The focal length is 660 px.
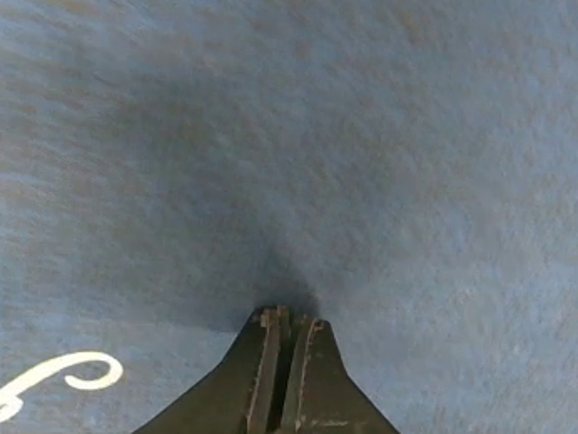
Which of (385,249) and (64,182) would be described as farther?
(385,249)

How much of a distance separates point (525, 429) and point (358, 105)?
0.125 meters

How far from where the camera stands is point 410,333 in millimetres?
158

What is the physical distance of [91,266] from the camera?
131mm

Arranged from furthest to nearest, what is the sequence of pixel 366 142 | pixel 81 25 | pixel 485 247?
1. pixel 485 247
2. pixel 366 142
3. pixel 81 25

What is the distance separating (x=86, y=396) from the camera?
0.150 m

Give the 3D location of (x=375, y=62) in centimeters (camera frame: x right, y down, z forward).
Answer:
(1.5, -2.7, 11.7)

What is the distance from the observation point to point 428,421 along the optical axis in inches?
7.09

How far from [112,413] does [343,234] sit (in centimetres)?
7.1

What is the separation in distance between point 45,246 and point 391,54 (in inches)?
2.89

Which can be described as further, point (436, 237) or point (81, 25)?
point (436, 237)

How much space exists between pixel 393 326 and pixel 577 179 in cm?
5.3

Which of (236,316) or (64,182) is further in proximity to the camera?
(236,316)

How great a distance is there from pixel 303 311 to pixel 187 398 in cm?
5.6

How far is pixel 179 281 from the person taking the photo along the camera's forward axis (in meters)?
0.137

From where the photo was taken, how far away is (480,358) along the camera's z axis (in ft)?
0.554

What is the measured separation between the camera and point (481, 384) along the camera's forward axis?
6.91 inches

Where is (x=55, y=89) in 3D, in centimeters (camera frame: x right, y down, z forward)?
(-3.8, -2.1, 11.0)

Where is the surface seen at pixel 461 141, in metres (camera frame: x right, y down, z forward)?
(0.034, -0.015, 0.130)

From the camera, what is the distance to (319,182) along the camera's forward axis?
0.130m

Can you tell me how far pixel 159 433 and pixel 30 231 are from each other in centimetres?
5.8

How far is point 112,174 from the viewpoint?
120 millimetres

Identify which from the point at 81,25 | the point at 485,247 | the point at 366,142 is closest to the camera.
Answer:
the point at 81,25
